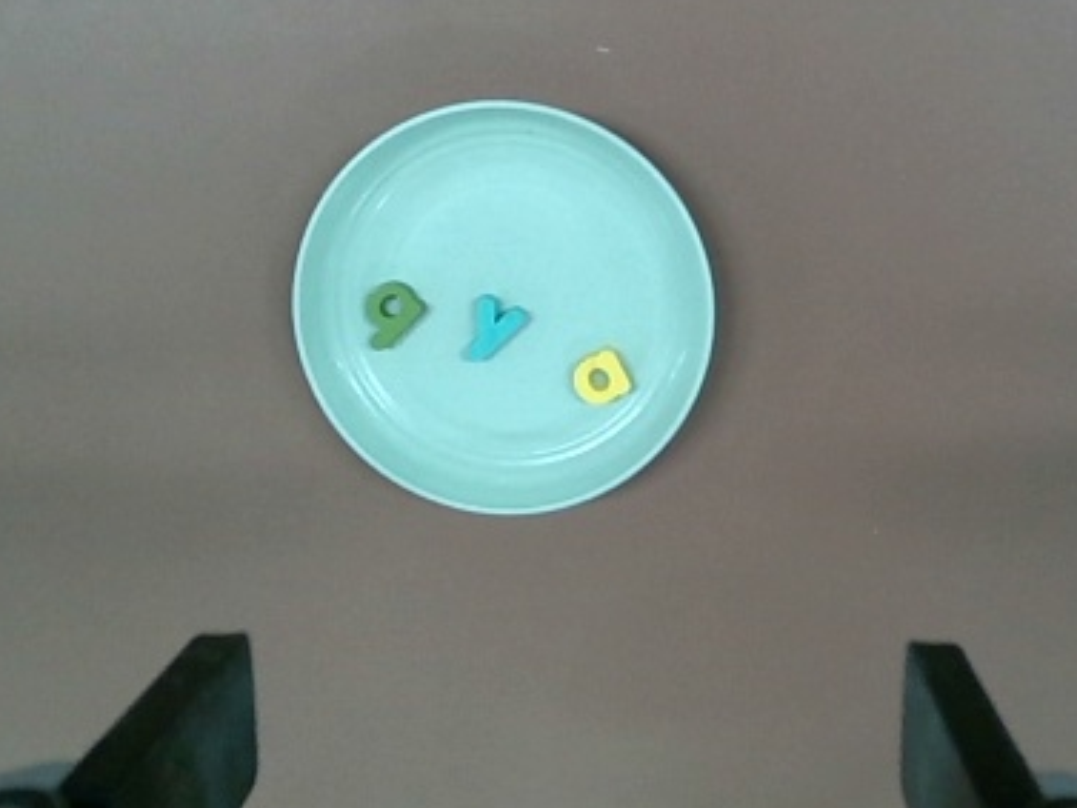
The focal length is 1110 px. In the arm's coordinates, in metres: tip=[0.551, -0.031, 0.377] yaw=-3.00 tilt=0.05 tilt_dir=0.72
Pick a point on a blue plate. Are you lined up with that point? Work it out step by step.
Blue plate: at (549, 372)
Spot straight below the gripper: (662, 280)
Error right in the picture ≈ -0.056 m
Error up in the picture ≈ -0.047 m
Picture right, in the arm's axes = (cos(yaw), sin(yaw)) = (cos(-3.00), sin(-3.00)) = (-0.990, -0.141)
Picture up, in the arm's axes = (-sin(yaw), cos(yaw)) = (0.141, -0.990)
Move = error right × picture right + error up × picture up = -0.056 × (-0.990, -0.141) + (-0.047) × (0.141, -0.990) = (0.049, 0.054) m
Target = tip + move = (0.551, -0.031) + (0.049, 0.054) = (0.600, 0.023) m
Distance to move = √(0.049² + 0.054²) = 0.073 m
Lined up (within 0.02 m)? 0.073 ≥ 0.02, so no
